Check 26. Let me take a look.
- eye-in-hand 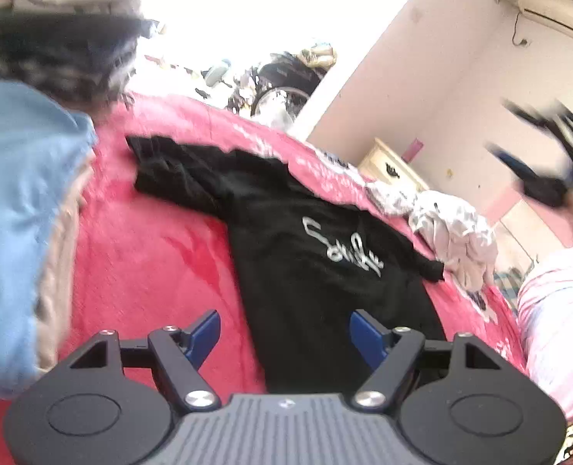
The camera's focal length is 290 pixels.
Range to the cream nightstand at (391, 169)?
1.61 m
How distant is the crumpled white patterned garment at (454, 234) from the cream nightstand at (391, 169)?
0.93 m
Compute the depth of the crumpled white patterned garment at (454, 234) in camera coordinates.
0.76 m
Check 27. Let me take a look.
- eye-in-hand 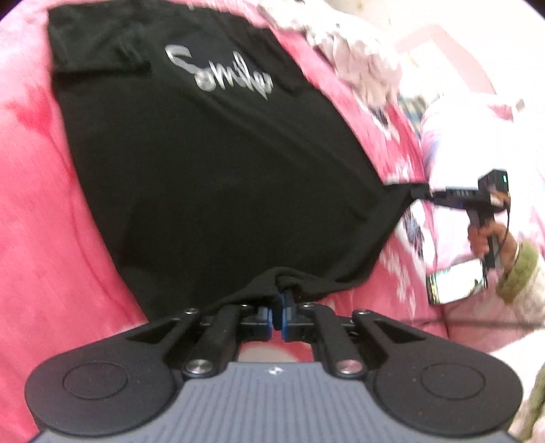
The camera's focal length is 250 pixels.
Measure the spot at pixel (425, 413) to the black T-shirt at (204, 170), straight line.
0.23 m
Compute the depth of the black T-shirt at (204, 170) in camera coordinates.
0.23 m
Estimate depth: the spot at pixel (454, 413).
0.04 m
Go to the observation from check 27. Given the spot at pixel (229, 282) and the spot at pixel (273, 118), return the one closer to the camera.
the spot at pixel (229, 282)
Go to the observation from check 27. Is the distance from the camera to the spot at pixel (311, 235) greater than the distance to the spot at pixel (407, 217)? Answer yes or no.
no
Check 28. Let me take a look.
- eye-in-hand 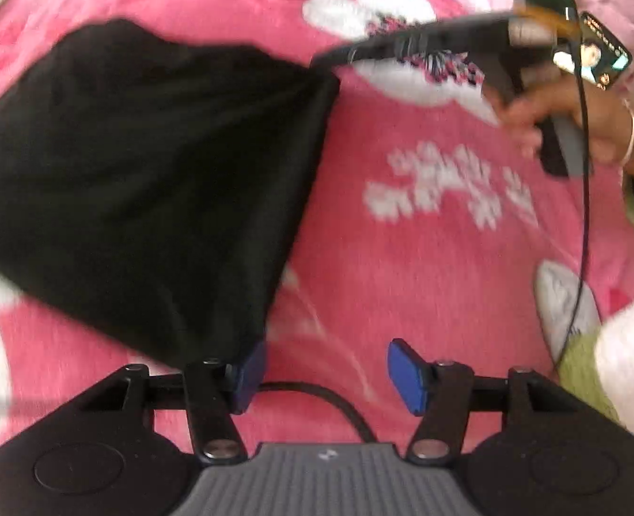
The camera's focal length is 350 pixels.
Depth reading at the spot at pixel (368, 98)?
0.28 m
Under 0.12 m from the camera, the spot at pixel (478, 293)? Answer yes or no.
no
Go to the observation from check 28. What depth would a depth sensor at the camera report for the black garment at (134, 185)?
0.19 m
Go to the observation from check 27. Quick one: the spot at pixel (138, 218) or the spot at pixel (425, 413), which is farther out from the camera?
the spot at pixel (138, 218)
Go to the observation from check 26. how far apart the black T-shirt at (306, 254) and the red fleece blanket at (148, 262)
0.20 m
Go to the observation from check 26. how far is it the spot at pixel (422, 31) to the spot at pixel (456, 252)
1.62 m
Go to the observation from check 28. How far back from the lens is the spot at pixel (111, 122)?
0.20 m
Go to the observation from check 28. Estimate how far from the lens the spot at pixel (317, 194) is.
0.23 m
